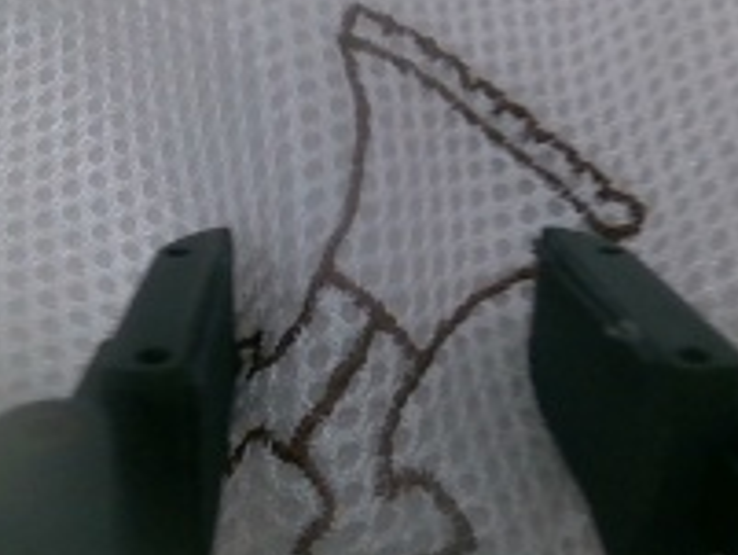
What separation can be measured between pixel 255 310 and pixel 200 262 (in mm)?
14

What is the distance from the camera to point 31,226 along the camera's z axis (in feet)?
0.337

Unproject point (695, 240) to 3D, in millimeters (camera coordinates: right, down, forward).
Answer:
(40, -5, 101)

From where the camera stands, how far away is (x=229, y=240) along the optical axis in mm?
95

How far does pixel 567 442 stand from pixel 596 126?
0.144 ft

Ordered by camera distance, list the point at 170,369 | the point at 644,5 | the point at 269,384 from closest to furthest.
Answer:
the point at 170,369, the point at 269,384, the point at 644,5

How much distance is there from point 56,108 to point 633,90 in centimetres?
8.1

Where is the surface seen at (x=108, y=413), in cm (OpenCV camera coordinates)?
(-2.3, 1.2, 6.8)

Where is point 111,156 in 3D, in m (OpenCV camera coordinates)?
(-0.036, -0.017, 0.109)

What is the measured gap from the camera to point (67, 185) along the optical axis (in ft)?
0.349

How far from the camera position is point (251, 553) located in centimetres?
9.1

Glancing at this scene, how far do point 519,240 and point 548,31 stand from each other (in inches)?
1.37

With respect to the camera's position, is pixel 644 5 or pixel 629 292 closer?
pixel 629 292

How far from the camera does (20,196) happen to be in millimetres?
105

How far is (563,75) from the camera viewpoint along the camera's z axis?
0.367 ft

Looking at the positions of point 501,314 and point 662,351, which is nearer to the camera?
point 662,351

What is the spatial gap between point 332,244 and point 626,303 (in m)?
0.037

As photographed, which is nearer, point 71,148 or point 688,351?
point 688,351

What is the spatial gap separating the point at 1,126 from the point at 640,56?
9.1 centimetres

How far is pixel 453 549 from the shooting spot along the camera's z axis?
0.090m

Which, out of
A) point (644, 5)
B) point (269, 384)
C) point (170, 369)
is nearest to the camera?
point (170, 369)

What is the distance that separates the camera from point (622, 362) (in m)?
0.075

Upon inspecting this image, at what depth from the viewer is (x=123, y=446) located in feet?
0.227
